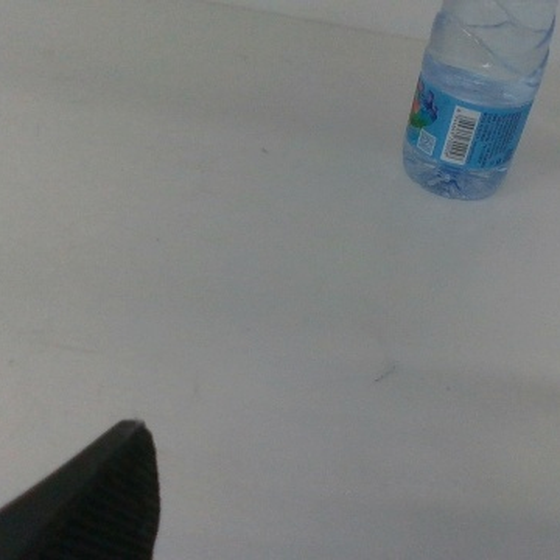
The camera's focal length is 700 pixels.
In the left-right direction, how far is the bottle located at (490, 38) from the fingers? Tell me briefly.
7.7 centimeters right, roughly.
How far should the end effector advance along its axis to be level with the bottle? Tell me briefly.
Approx. 29.6 centimeters.
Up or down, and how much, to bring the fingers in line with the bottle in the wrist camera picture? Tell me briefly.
Should be 6.5 centimeters up.
